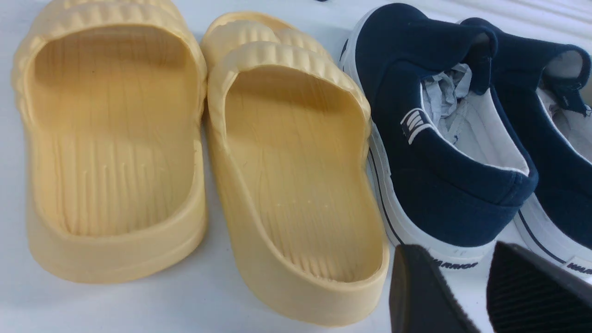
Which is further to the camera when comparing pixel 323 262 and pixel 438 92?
pixel 438 92

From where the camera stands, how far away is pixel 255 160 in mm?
255

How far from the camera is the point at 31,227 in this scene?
0.180 meters

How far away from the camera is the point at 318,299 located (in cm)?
18.9

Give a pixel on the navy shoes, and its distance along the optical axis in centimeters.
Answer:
(439, 194), 22.1 centimeters

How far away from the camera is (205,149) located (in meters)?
0.255

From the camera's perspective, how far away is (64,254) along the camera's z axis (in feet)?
0.560

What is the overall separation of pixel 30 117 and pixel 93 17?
0.190ft

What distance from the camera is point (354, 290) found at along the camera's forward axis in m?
0.192

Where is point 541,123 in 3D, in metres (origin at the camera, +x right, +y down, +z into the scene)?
(0.162, -0.032, 0.280)

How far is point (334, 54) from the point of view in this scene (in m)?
0.388

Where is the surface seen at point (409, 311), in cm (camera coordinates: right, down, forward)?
(2.3, 2.9, 8.7)

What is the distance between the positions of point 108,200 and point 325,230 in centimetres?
11.2

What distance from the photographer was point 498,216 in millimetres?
214

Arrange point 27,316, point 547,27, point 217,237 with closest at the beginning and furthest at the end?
point 27,316 → point 217,237 → point 547,27

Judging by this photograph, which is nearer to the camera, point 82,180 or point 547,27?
point 82,180

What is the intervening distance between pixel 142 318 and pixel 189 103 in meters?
0.124

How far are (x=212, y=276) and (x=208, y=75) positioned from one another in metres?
0.118
